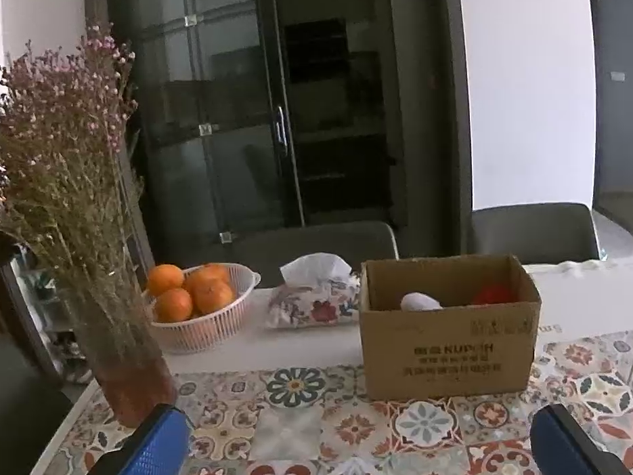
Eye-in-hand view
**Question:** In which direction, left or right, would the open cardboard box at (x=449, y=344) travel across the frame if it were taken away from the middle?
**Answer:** right

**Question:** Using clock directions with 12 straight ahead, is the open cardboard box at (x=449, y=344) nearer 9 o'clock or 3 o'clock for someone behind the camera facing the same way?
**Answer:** 3 o'clock

